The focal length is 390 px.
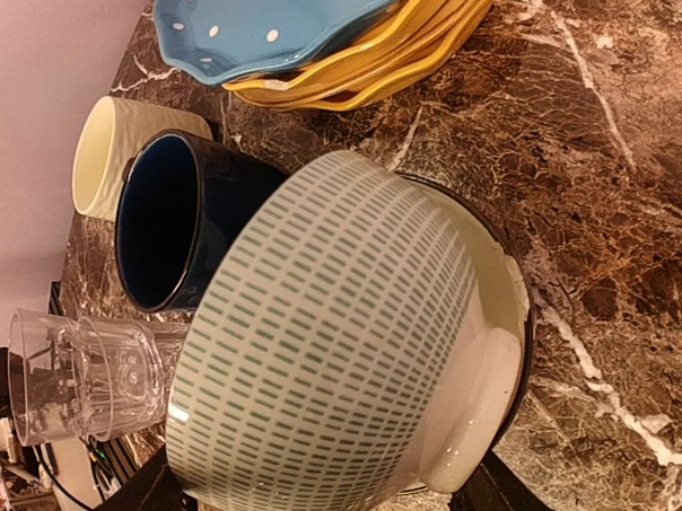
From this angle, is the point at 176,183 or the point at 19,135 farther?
the point at 19,135

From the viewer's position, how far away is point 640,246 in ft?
0.408

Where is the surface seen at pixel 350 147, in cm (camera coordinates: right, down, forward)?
(0.6, -6.0, 20.8)

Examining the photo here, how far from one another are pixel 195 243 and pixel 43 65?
1.660ft

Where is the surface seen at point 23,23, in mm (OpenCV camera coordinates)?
(-427, -320, 333)

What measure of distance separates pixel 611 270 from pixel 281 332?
13.8 cm

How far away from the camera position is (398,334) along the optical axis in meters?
0.070

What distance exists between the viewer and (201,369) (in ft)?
0.199

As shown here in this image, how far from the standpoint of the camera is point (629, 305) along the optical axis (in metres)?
0.126

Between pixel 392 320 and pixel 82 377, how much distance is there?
0.197m

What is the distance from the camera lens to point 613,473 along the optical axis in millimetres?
119

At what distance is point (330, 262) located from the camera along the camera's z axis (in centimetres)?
6.8

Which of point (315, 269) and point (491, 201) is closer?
point (315, 269)

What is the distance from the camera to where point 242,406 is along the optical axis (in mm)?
61

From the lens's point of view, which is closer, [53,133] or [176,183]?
[176,183]

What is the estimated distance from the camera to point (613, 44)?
0.128 meters

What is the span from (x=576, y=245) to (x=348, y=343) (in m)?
0.124

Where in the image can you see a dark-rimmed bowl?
(526, 359)

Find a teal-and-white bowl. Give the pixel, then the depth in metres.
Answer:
(334, 347), 0.065 metres
